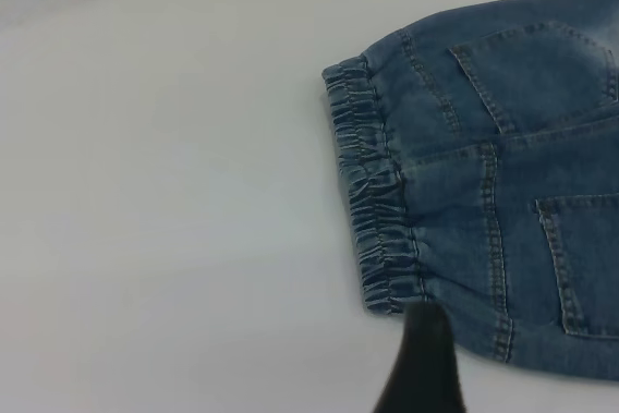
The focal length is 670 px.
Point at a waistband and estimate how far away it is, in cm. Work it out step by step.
Pixel: (376, 207)
Opposite edges: (346, 190), (400, 179)
Size in pixels = sqrt((400 - 346)^2 + (190 - 179)^2) = 55 px
Physical size: about 4.3 cm
Depth = focal length * physical size / size in pixels = 670 * 4.3 / 55 = 52.4 cm
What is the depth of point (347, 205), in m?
0.528
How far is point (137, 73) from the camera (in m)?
0.620
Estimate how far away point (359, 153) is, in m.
0.542
